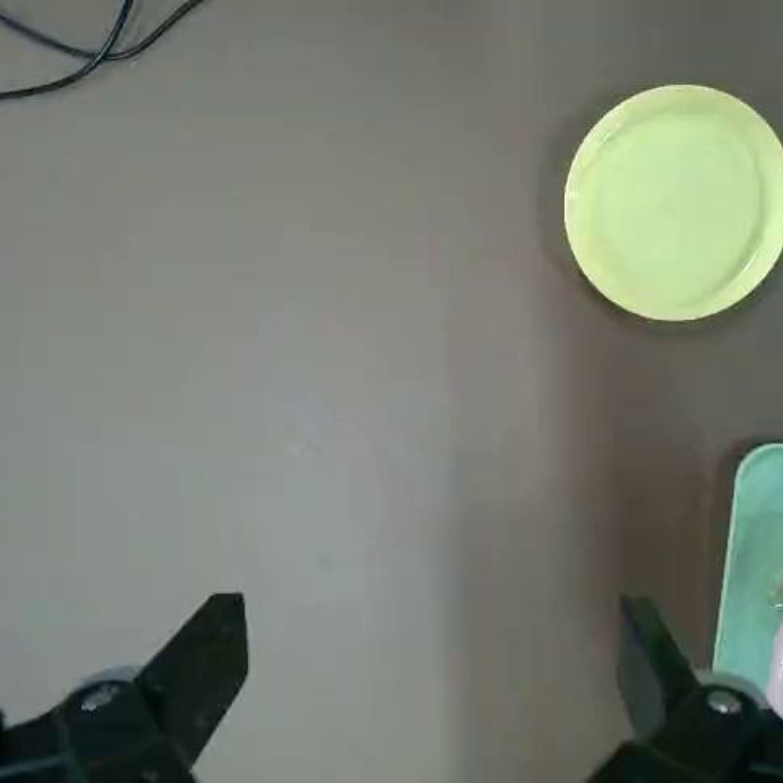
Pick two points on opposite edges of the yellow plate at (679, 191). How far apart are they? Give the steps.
Actual span ≈ 18.7 cm
Edges: (678, 85), (678, 320)
Span in the image = 320 - 85 = 235 px
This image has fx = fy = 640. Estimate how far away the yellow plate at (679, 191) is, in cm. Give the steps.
Depth = focal length × actual span / span in the image = 640 × 18.7 / 235 = 50.9 cm
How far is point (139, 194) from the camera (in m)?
0.535
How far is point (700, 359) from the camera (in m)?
0.545
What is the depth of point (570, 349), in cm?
54.6
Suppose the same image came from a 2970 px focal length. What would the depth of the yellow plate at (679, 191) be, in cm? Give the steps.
Depth = focal length × actual span / span in the image = 2970 × 18.7 / 235 = 236.3 cm
